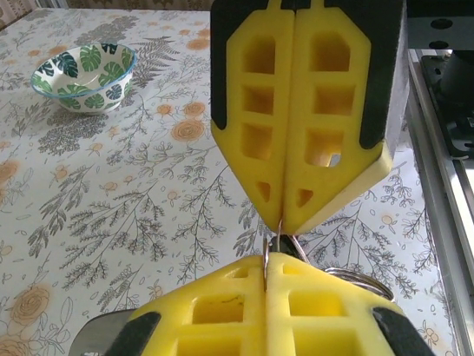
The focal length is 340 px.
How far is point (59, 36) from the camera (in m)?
0.60
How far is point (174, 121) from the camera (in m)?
0.41
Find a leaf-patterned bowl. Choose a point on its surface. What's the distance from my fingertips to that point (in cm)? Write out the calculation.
Where the fingertips would meet: at (266, 271), depth ~ 9.4 cm
Leaf-patterned bowl: at (88, 77), depth ~ 45.8 cm
Forward = object depth - fingertip depth = 45.8 - 9.4 = 36.4 cm
Right of the fingertips ~ -23.6 cm
Down from the fingertips ~ -13.0 cm
Distance = sqrt(forward**2 + right**2 + down**2) = sqrt(36.4**2 + (-23.6)**2 + (-13.0)**2) = 45.3 cm
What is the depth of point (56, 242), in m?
0.30
